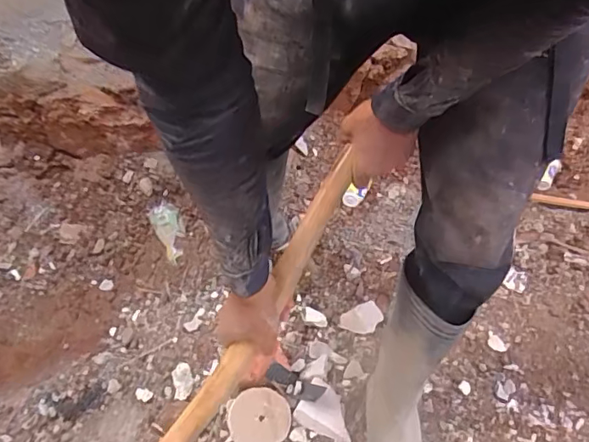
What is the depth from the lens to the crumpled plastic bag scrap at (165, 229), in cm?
112.4
